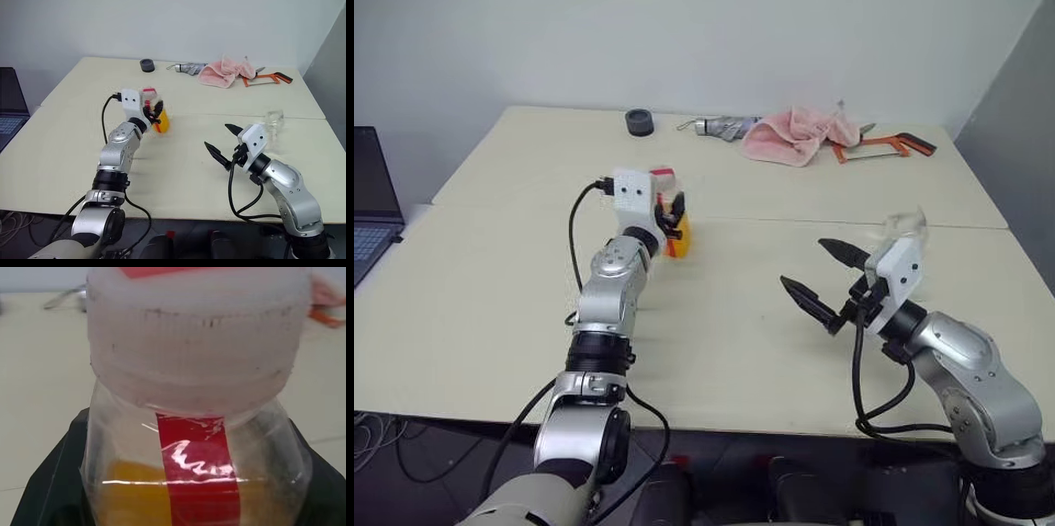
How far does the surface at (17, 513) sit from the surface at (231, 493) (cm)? Approximately 4.0 centimeters.
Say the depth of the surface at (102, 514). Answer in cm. Close to 6.2 centimeters.
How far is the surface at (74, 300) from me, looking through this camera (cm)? Roughly 42.8 centimeters.
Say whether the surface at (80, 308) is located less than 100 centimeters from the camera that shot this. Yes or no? Yes.
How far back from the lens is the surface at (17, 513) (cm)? 5.7 centimeters or so.
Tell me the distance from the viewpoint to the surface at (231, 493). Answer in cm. Around 6.1 centimeters.
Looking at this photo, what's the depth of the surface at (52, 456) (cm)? 6.8 centimeters, roughly.
